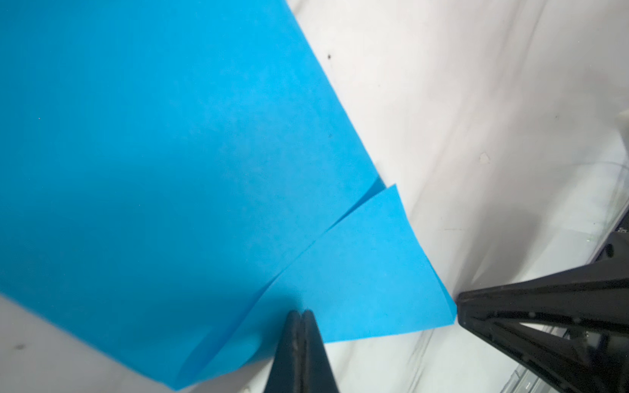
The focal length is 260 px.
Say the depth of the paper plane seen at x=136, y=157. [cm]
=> Approx. 6.3 cm
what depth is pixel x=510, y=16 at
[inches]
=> Approx. 5.5 in
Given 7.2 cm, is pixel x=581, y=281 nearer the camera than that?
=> No
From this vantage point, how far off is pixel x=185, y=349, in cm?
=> Approx. 8.0 cm
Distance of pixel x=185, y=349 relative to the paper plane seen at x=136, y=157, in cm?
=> Approx. 5.7 cm
